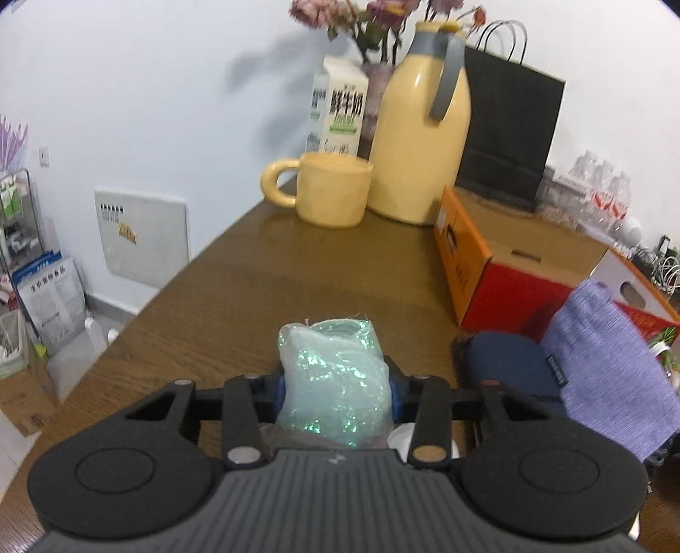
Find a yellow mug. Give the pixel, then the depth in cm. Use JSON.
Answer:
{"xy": [332, 192], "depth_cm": 37.3}

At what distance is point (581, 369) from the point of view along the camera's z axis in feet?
0.56

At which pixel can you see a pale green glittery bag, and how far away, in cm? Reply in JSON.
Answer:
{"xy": [332, 362], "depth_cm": 11.7}

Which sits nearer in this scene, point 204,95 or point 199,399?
point 199,399

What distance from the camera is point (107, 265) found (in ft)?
3.18

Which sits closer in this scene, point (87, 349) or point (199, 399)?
point (199, 399)

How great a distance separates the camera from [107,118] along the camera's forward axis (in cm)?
68.2

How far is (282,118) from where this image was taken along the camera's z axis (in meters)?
0.64

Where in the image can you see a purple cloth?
(608, 366)

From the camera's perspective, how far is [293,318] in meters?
0.24

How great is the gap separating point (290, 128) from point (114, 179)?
0.62 meters

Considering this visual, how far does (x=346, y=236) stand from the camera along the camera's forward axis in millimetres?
382

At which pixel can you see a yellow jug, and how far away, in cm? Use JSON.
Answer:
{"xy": [421, 145], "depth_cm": 39.2}

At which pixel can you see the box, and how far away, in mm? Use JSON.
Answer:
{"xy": [468, 251], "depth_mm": 269}

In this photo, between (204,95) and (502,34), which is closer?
(502,34)

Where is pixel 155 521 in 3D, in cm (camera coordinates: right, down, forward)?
(-3.1, 4.0, 3.5)

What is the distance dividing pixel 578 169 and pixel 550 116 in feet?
0.69

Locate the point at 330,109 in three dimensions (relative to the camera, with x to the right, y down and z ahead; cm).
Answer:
(-1.2, -28.1, 45.7)

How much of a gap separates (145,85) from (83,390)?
0.86 m

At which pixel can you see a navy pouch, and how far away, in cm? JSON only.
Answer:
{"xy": [506, 366], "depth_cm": 18.7}

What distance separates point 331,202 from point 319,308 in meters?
0.17

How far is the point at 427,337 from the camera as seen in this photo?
24.6 centimetres

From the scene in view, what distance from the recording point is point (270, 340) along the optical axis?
219 millimetres
